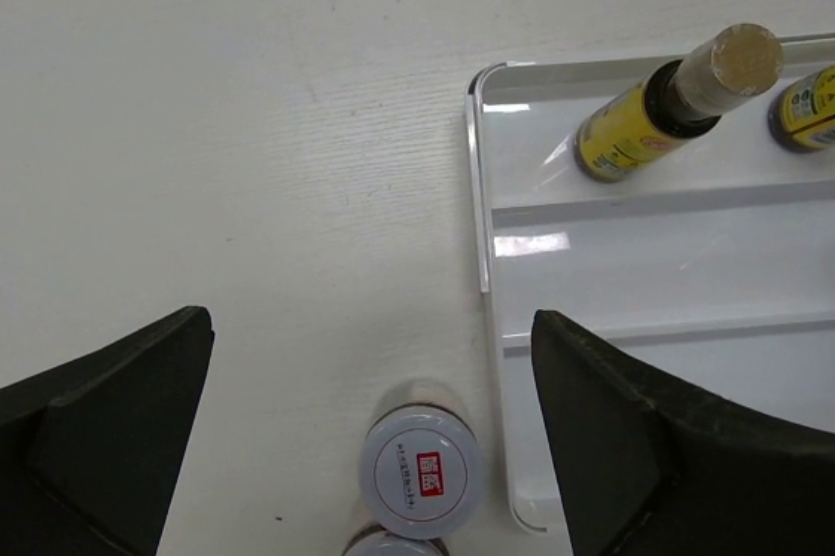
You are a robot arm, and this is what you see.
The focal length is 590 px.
Question: Jaw opening for the jar at column 421, row 458 (meters)? A rough figure will do.
Answer: 0.06 m

Question: The tan cap at column 738, row 64 and the jar at column 421, row 458: distance (meters)? A rough figure will do.
Answer: 0.21 m

Question: Estimate how far from the lens the tan cap is. (in meters) A rough figure will do.
Answer: 0.22 m

